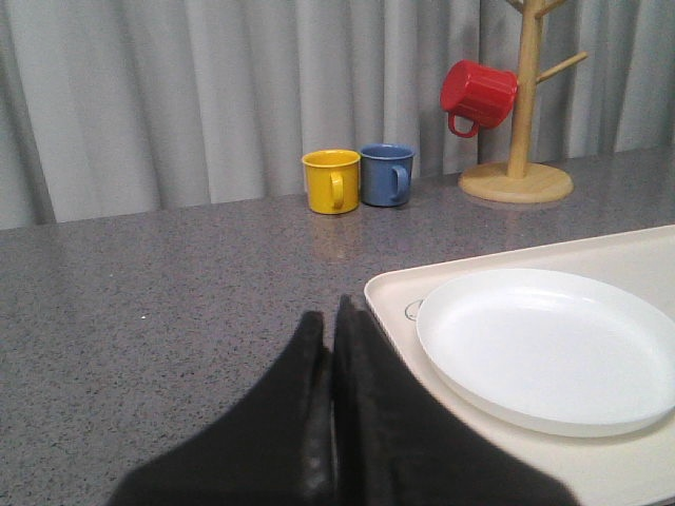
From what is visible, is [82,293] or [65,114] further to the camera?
[65,114]

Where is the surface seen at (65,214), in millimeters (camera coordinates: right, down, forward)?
(-359, -20, 688)

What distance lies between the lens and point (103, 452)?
0.322 m

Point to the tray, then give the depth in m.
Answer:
(392, 290), 0.485 m

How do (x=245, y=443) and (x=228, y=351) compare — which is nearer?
(x=245, y=443)

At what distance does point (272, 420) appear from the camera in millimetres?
73

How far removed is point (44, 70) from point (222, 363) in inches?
17.61

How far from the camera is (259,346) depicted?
1.362ft

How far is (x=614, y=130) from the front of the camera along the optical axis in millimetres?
851

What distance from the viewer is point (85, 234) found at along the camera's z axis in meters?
0.650

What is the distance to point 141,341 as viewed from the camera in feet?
1.414

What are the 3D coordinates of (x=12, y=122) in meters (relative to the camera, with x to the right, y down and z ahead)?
(-0.405, -0.133, 0.647)

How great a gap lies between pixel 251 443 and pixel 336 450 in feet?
0.129

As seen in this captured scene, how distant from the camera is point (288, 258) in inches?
22.13

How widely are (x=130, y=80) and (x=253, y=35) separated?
166 millimetres

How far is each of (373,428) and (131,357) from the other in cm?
38.4

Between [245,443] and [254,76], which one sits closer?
[245,443]

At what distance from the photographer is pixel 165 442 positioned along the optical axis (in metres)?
0.327
